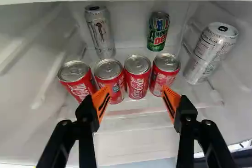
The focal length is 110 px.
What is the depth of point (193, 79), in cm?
29.9
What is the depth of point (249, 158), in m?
0.218
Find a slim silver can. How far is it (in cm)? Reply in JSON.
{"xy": [100, 32], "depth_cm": 29.9}
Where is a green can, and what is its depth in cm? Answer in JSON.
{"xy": [158, 31], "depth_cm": 34.3}
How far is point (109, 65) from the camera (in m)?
0.220
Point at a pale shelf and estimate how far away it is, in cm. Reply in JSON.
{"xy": [152, 109], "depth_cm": 26.6}
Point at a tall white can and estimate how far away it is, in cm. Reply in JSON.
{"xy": [211, 53], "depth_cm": 22.8}
